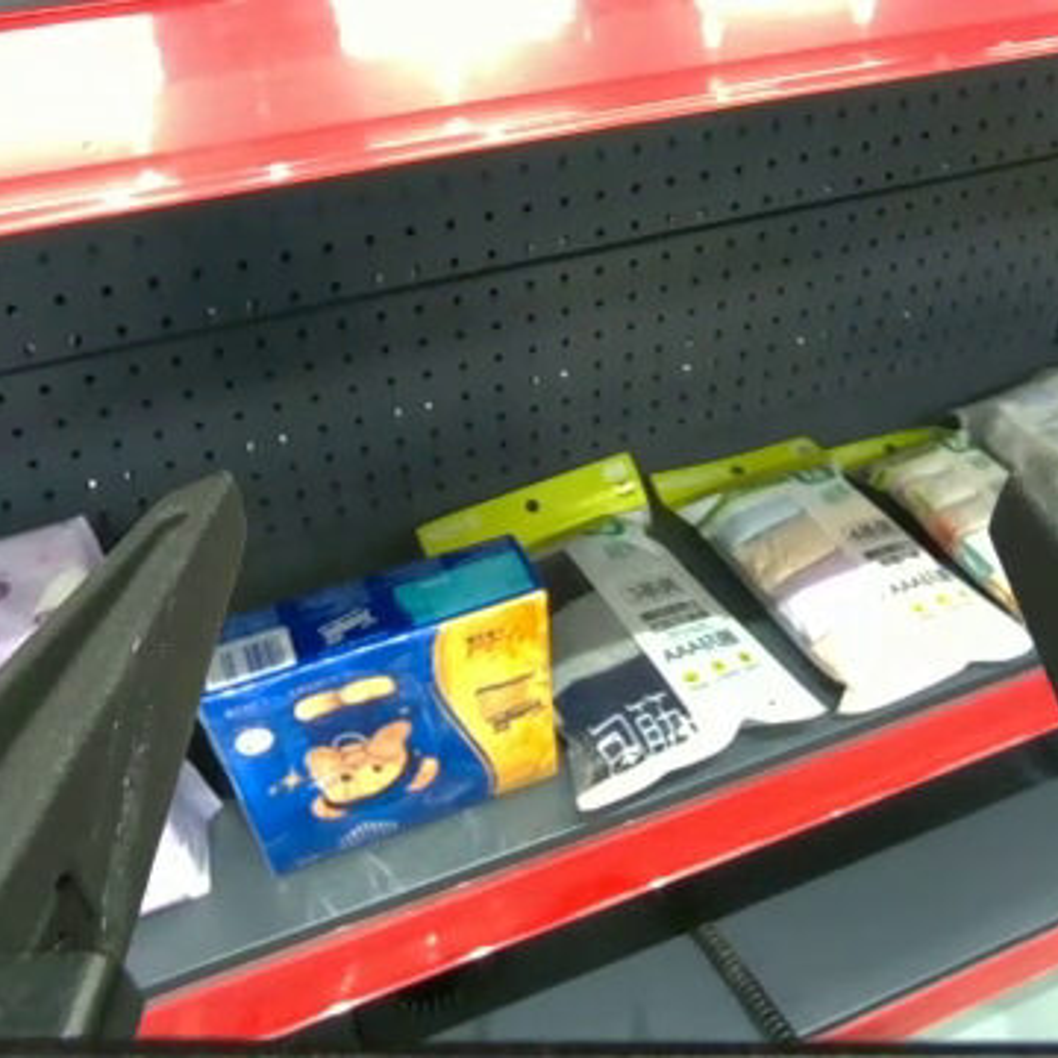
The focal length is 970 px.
> Wider than 34 cm? I mean the blue-and-yellow carton. Yes or no?
no
